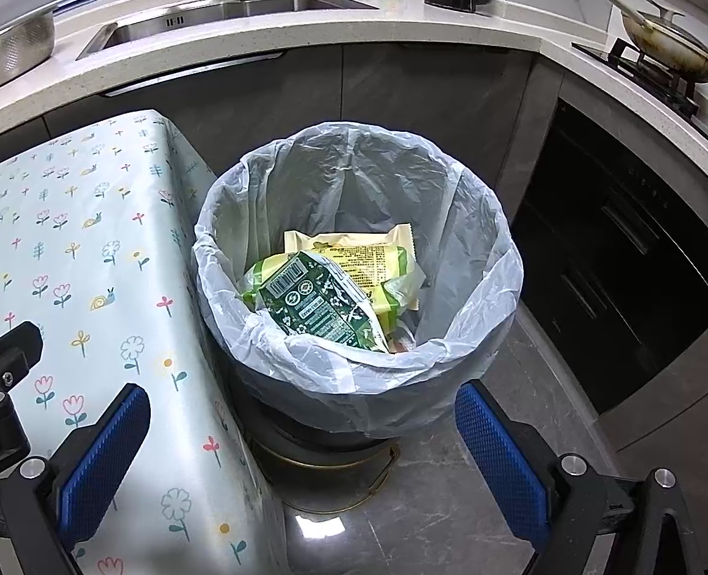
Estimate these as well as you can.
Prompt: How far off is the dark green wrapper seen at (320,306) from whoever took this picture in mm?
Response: 303 millimeters from the camera.

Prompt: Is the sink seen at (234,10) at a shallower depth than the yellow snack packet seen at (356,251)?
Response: no

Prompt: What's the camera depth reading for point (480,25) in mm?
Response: About 602 millimeters.

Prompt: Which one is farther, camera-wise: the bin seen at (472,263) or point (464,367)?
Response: The bin seen at (472,263) sits farther back.

